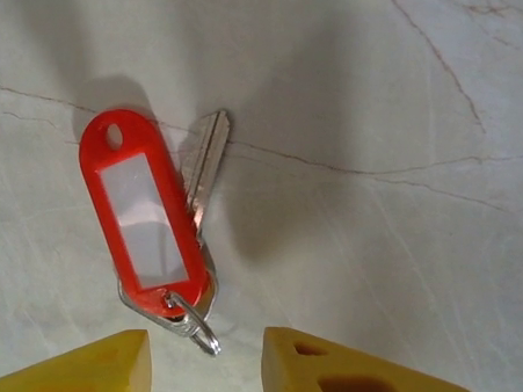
How far does the key at (211,129) lie from the point of view of this shot?
9.4 cm
The oblong red tag, length end to end?
4.9 cm
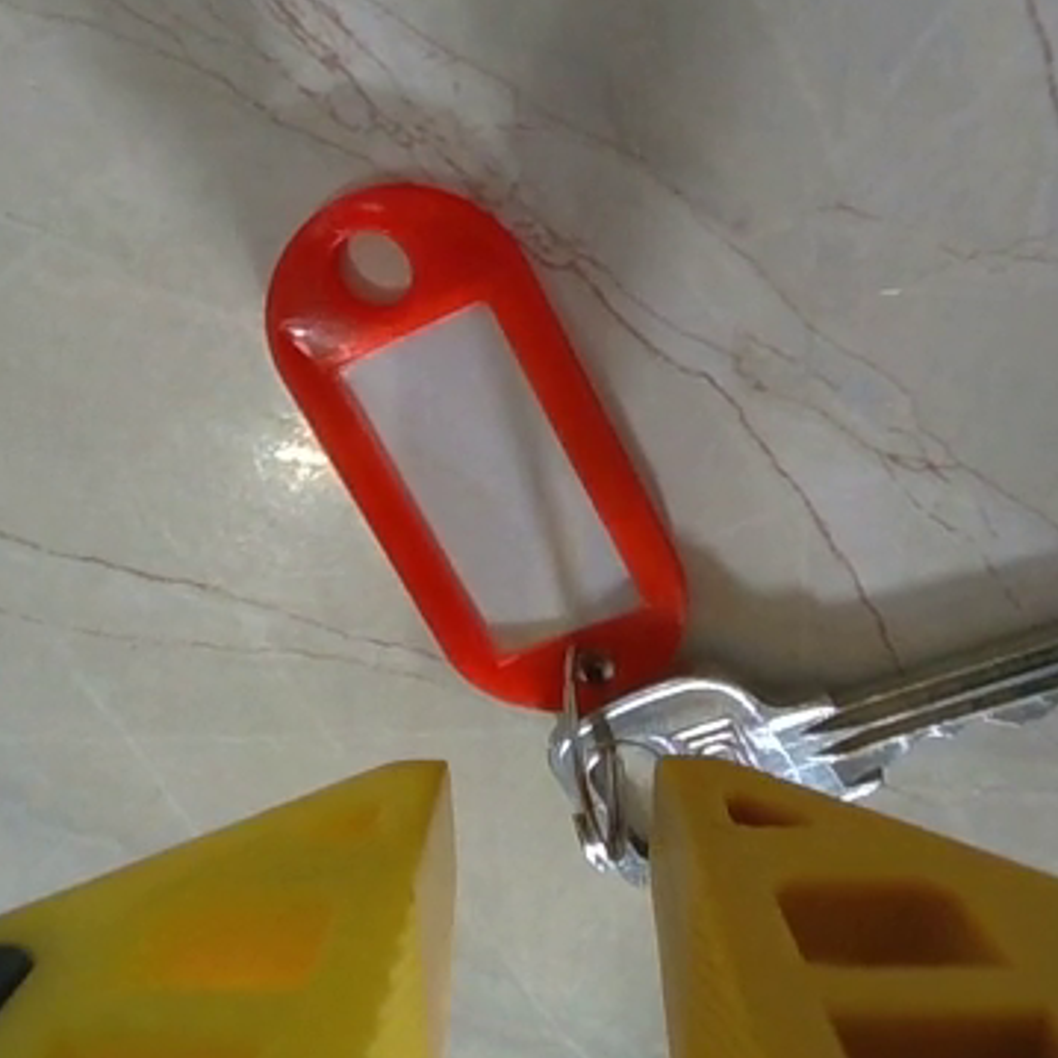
How far does the key at (829,744) lie from the point of view of this shot?
10.1 cm
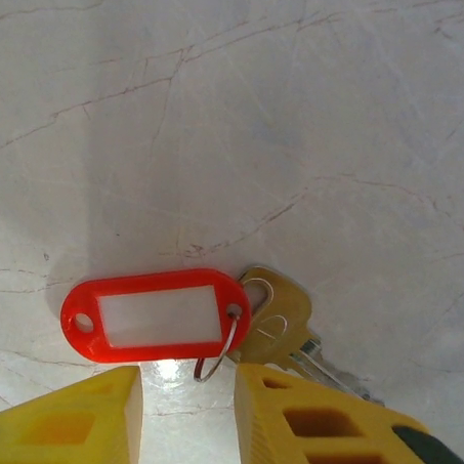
How far does the oblong red tag lie from the point of view of this shot?
10.3 cm
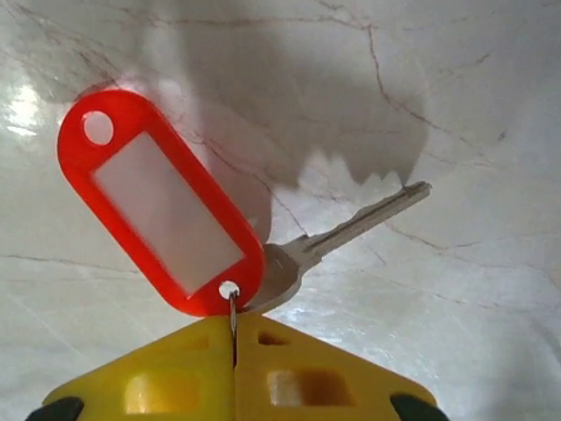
How far does the red-headed key lie from the point of view of this shot?
9.1 cm
